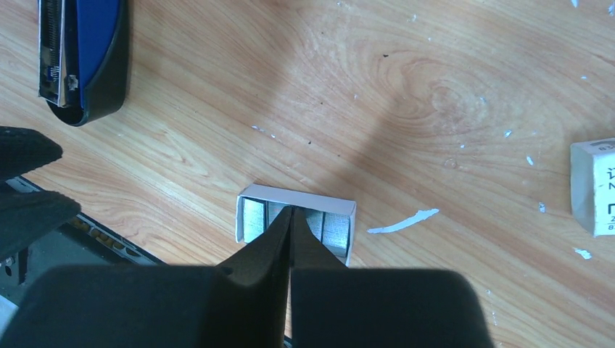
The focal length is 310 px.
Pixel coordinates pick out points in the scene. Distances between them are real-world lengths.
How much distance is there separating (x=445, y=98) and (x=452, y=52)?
0.67 inches

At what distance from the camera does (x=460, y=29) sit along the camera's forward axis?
0.363ft

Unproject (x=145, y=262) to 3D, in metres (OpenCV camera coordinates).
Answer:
(-0.111, 0.062, 0.215)

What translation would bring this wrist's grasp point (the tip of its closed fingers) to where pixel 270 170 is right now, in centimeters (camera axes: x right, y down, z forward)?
(-1.1, -2.1, 0.7)

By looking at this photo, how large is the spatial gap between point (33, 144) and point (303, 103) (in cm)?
9.4

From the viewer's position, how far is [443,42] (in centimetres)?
11.4

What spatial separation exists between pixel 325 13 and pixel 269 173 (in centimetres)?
7.7

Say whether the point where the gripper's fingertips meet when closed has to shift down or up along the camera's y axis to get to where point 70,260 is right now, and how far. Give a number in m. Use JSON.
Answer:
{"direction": "down", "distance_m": 0.047}

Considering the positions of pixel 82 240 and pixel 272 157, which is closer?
pixel 272 157

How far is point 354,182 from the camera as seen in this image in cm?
14.5

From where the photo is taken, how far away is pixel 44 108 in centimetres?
18.7

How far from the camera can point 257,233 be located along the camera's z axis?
0.156 metres

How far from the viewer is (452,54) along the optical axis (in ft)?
0.375

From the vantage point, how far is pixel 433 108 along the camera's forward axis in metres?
0.123

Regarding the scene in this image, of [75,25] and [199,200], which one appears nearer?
[75,25]

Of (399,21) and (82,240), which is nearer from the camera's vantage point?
(399,21)

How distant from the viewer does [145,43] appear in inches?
5.93

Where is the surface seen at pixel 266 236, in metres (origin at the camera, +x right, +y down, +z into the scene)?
(-0.012, 0.021, 0.102)

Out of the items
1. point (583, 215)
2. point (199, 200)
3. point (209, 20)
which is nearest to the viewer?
point (583, 215)

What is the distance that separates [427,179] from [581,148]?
0.171 feet

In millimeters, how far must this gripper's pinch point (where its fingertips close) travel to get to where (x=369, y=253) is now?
44

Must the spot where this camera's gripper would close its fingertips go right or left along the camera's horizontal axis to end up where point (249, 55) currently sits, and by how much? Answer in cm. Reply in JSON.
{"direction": "left", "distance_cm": 1.8}

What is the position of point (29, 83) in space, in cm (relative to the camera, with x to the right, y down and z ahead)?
(-16.3, -5.2, 18.3)

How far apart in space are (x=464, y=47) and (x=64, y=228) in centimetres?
27.6

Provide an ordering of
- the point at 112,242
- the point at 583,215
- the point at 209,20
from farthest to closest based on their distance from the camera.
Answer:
1. the point at 112,242
2. the point at 209,20
3. the point at 583,215

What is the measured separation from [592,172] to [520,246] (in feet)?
0.145

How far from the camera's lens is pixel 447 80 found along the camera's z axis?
0.387 feet
